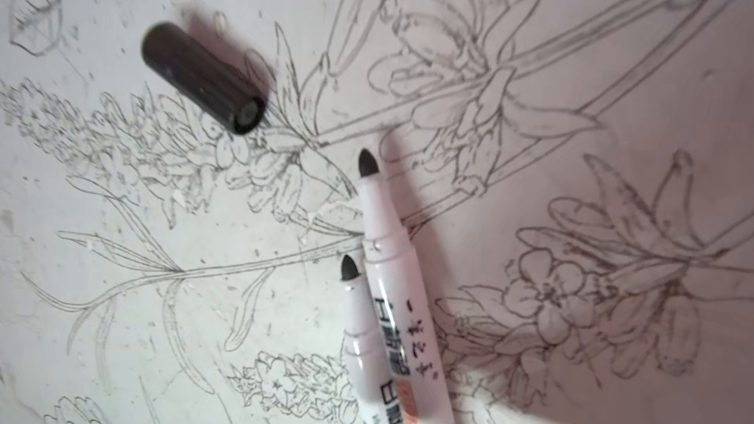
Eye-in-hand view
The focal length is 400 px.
The distance from the camera to the black pen cap is 10.6 cm.
The black pen cap is approximately 1.3 cm in width.
The segment joining the black pen cap at x=176, y=56 and the white pen at x=394, y=275 has a length of 8.1 cm.
